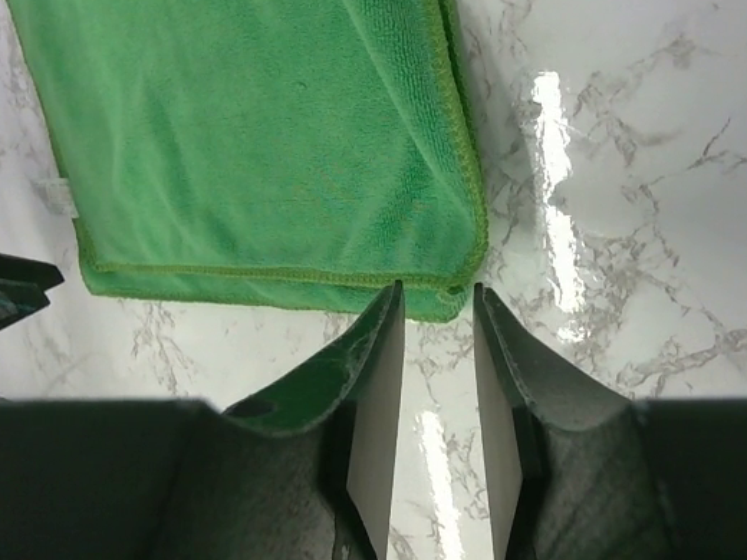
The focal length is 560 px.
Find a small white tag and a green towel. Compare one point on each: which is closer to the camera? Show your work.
Small white tag: pixel (62, 198), depth ≈ 36.0 cm
Green towel: pixel (240, 40), depth ≈ 22.7 cm
Depths: 22.7 < 36.0
Answer: green towel
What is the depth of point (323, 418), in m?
0.067
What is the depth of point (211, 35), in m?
0.235
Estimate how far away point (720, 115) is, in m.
0.151
